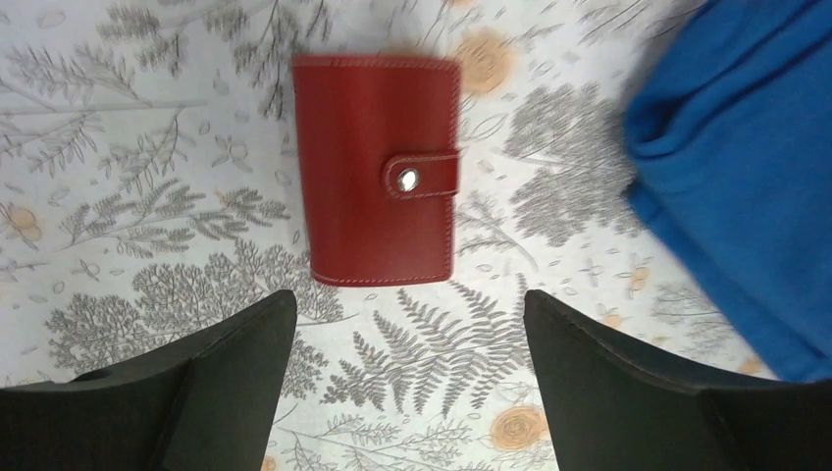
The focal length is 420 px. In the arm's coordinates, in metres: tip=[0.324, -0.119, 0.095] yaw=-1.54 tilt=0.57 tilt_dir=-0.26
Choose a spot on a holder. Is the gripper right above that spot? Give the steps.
Holder: pixel (378, 172)
Going straight down, the gripper lands at: (392, 241)
Gap right in the picture ≈ -0.006 m
Gap up in the picture ≈ 0.032 m
Picture right, in the arm's axes = (cos(yaw), sin(yaw)) = (cos(-1.54), sin(-1.54)) = (0.031, -1.000)
Picture up, in the arm's axes = (-sin(yaw), cos(yaw)) = (1.000, 0.031)
Move = gap right × picture right + gap up × picture up = -0.006 × (0.031, -1.000) + 0.032 × (1.000, 0.031) = (0.032, 0.007) m
New position = tip + move = (0.324, -0.119) + (0.032, 0.007) = (0.356, -0.112) m
Length of the move = √(0.032² + 0.007²) = 0.033 m
Lined up (within 0.02 m)? 0.033 ≥ 0.02, so no
